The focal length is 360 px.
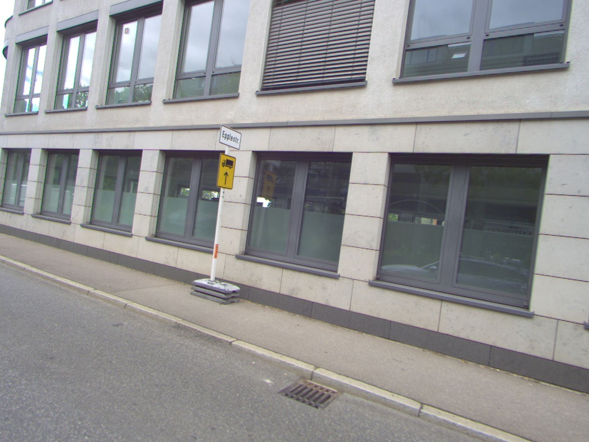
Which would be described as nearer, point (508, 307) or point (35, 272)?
point (508, 307)

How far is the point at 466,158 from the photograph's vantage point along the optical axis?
213 inches

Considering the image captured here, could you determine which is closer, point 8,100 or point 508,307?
point 508,307

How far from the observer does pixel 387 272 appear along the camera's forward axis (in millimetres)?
5796

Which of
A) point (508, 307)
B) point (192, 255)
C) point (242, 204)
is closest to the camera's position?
point (508, 307)

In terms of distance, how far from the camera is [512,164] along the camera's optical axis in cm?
508

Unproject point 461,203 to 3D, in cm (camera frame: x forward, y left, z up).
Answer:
(536, -245, 25)

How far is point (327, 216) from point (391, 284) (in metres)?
1.62

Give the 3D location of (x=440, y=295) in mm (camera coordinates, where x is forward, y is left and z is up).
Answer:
(5183, -2084, -1028)

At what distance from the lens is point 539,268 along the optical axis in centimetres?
468

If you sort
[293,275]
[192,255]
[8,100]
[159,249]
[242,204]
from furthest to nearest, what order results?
[8,100], [159,249], [192,255], [242,204], [293,275]

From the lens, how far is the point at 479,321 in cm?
495

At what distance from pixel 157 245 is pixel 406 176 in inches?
234

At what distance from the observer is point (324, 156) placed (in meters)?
6.55

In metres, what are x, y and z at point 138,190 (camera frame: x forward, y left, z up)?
(8.70, 3.73, 0.69)

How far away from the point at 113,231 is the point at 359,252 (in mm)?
6399

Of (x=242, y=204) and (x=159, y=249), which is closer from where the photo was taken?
(x=242, y=204)

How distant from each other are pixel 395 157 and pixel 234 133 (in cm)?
295

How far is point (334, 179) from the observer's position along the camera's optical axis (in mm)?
10206

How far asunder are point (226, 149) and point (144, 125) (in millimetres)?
2877

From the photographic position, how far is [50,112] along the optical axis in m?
11.0

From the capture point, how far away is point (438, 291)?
17.5 ft

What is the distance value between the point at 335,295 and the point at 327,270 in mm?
451
